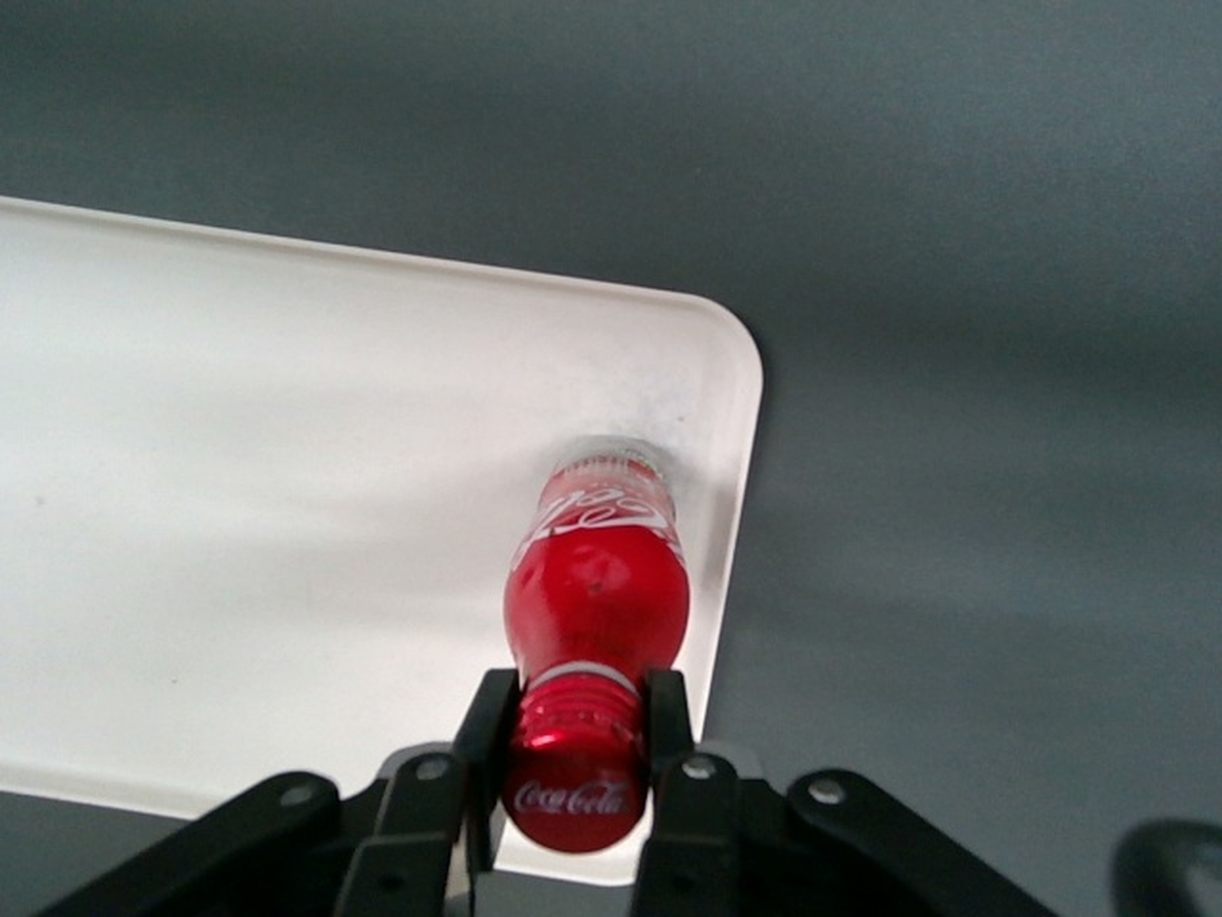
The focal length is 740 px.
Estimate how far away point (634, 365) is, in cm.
31.2
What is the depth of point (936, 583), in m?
0.32
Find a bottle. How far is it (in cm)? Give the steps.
Pixel: (596, 591)
Endpoints: (510, 643), (680, 645)
Apparent size = sqrt((680 - 510)**2 + (645 - 643)**2) = 170 px
Physical size ~ 4.1 cm
Distance = focal length * physical size / apparent size = 740 * 4.1 / 170 = 17.8 cm
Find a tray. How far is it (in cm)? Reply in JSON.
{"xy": [277, 447], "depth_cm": 32.3}
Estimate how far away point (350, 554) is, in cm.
32.9
